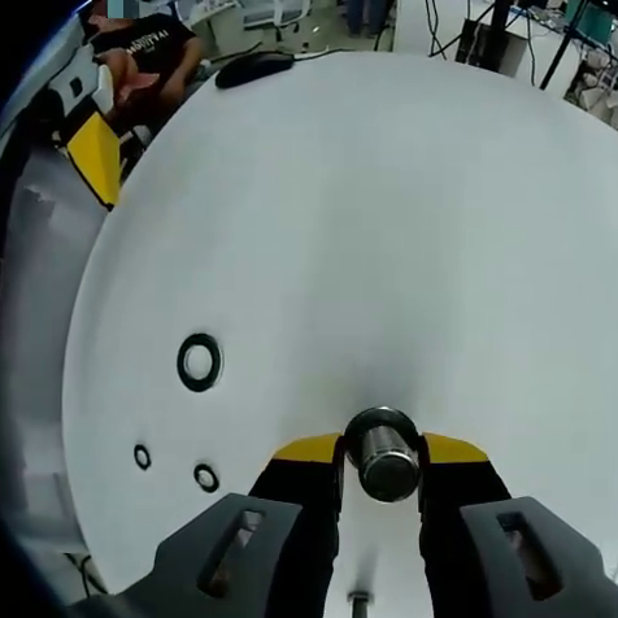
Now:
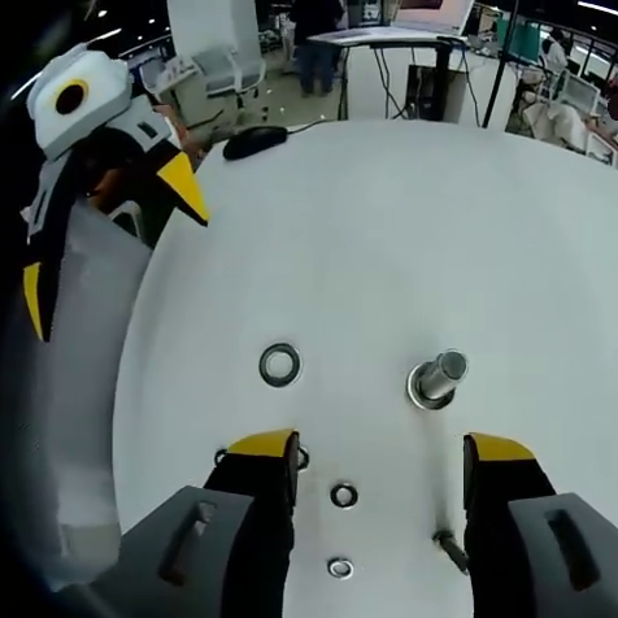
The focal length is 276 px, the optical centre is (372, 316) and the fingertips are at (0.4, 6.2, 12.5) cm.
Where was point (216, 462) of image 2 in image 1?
[137, 459]
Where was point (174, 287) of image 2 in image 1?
[127, 240]
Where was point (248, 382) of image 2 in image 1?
[166, 382]
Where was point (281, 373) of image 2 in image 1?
[200, 374]
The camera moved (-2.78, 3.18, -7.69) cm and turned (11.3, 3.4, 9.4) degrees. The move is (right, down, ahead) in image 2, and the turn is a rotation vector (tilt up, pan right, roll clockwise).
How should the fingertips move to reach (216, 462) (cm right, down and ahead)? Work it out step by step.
Same point in image 1: (137, 459)
Lens distortion: too large to triangulate
Estimated depth ≈ 16.4 cm
Right of the camera ≈ -11.9 cm
Down from the camera ≈ 11.2 cm
From the fingertips = (right, down, depth) - fingertips = (-11.9, 11.2, 16.4) - (0.4, 6.2, 12.5) = (-12.3, 5.0, 3.9) cm
Between the fingers? no
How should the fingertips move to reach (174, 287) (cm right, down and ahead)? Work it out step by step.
Same point in image 1: (127, 240)
Lens distortion: too large to triangulate
Estimated depth ≈ 23.5 cm
Right of the camera ≈ -20.8 cm
Down from the camera ≈ -3.1 cm
From the fingertips = (right, down, depth) - fingertips = (-20.8, -3.1, 23.5) - (0.4, 6.2, 12.5) = (-21.2, -9.3, 11.0) cm
Between the fingers? no
